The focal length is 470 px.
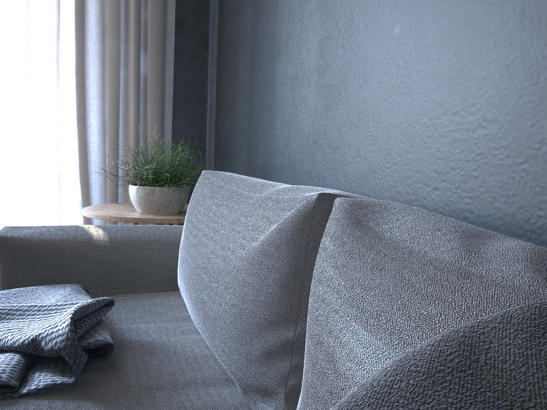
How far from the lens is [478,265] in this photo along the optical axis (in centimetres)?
43

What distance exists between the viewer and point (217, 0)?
263 centimetres

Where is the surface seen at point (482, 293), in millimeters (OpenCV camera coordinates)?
(165, 64, 375)

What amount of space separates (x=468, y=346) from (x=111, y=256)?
132 centimetres

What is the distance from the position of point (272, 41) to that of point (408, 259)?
1.48 metres

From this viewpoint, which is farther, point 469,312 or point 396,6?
point 396,6

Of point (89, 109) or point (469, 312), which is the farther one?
point (89, 109)

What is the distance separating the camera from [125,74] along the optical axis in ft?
8.23

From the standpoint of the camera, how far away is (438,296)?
0.40m

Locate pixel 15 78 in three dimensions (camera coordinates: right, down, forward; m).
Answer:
(-1.27, -0.66, 2.32)

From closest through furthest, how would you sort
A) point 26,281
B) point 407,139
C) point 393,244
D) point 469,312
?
point 469,312, point 393,244, point 407,139, point 26,281

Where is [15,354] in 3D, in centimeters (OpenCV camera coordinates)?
(-49, 27, 89)

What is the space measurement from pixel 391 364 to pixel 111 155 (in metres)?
2.42

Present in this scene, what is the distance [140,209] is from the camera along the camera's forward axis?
184cm

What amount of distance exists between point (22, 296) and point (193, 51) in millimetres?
1933

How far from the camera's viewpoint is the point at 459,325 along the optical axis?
35cm

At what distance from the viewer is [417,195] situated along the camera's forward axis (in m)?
0.95

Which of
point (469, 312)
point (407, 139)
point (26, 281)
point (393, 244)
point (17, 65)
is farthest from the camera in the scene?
point (17, 65)

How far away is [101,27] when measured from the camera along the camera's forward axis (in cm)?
246

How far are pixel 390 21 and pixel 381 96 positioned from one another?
16 cm

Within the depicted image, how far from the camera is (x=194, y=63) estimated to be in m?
2.80

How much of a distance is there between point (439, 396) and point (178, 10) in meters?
2.86

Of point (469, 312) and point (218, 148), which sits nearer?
point (469, 312)
